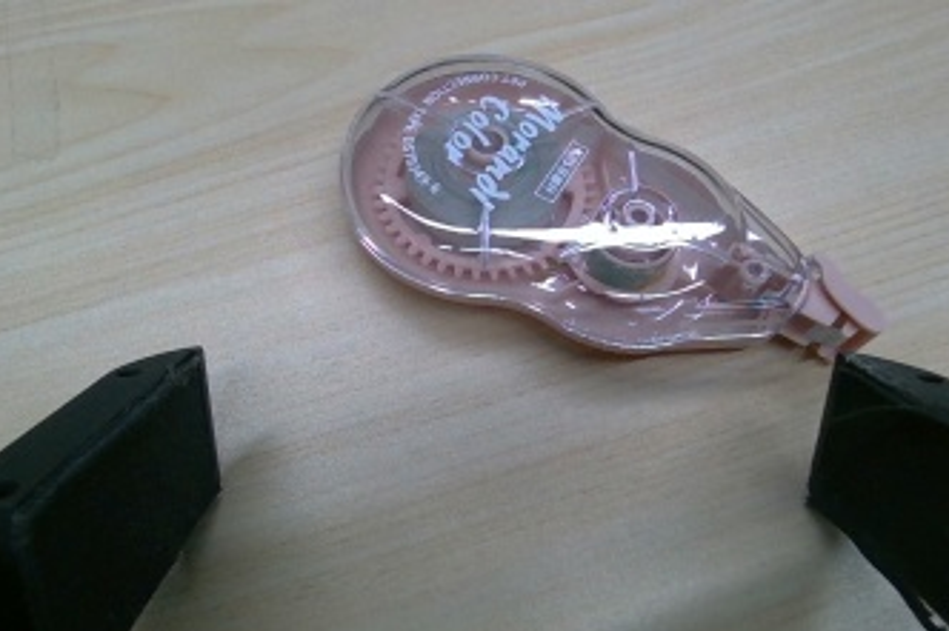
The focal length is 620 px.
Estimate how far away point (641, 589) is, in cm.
9.3
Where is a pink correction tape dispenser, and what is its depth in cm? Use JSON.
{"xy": [544, 215], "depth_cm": 10.5}
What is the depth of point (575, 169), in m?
0.11
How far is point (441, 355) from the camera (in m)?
0.11
